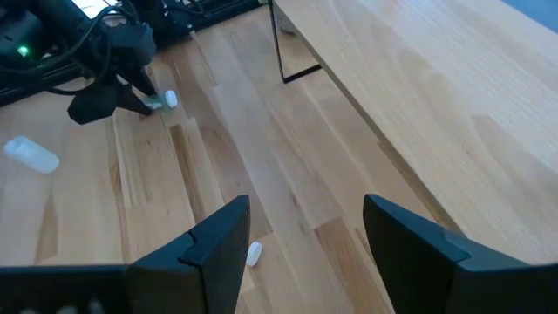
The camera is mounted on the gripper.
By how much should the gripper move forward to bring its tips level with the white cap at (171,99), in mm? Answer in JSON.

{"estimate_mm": 379}

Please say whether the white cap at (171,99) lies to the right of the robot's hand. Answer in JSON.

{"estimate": false}

